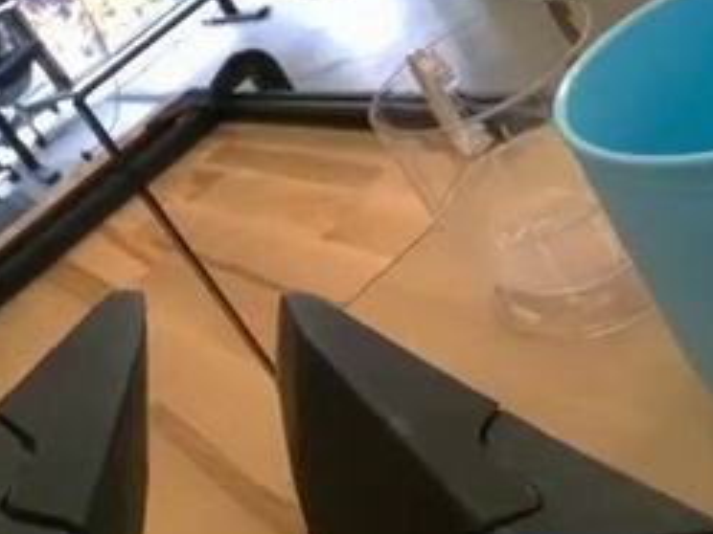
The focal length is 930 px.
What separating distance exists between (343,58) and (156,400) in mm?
3294

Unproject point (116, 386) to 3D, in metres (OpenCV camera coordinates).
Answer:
(-0.020, 0.010, 0.077)

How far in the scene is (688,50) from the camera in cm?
24.8

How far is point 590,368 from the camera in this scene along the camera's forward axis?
29.9cm

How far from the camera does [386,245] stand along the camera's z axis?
1.673 ft

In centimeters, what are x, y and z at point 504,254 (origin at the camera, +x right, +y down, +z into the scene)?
(5.2, -0.6, 36.7)

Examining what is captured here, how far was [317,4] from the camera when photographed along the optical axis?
14.890 feet

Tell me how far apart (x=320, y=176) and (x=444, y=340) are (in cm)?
30.2

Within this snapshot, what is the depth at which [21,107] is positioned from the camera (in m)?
4.368

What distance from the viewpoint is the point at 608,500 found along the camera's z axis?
0.070 meters

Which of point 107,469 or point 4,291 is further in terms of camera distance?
point 4,291

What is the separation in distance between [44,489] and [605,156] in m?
0.160

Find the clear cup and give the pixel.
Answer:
[513,190]

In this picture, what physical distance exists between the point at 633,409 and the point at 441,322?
8.7 centimetres

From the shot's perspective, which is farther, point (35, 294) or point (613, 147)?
point (35, 294)

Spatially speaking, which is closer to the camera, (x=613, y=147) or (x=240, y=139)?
(x=613, y=147)

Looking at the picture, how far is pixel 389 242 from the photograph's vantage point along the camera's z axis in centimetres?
51.1

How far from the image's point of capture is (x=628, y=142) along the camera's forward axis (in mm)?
242
